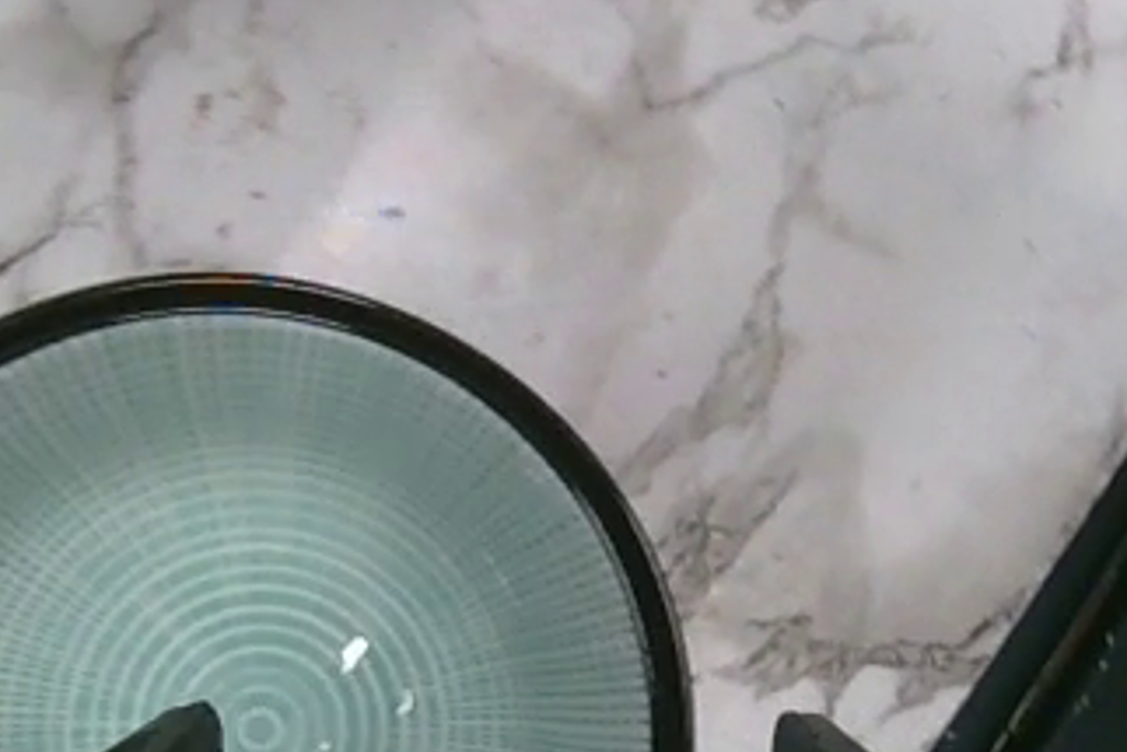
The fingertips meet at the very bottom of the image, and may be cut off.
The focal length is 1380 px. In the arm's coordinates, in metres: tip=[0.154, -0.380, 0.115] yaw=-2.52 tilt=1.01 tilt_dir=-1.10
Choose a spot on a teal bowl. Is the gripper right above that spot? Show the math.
Teal bowl: pixel (320, 606)
Going straight down, the gripper lands at: (429, 739)
Offset right in the image ~ -0.017 m
Offset up in the image ~ 0.018 m
Image right, in the arm's axes = (cos(yaw), sin(yaw)) = (cos(-2.52), sin(-2.52)) = (-0.813, -0.582)
Image up, in the arm's axes = (-sin(yaw), cos(yaw)) = (0.582, -0.813)
Move = offset right * image right + offset up * image up = -0.017 * (-0.813, -0.582) + 0.018 * (0.582, -0.813) = (0.024, -0.005) m
New position = tip + move = (0.154, -0.380) + (0.024, -0.005) = (0.178, -0.385) m
Length of the move = sqrt(0.024**2 + (-0.005)**2) = 0.025 m
Lined up (within 0.02 m)? 0.025 >= 0.02, so no
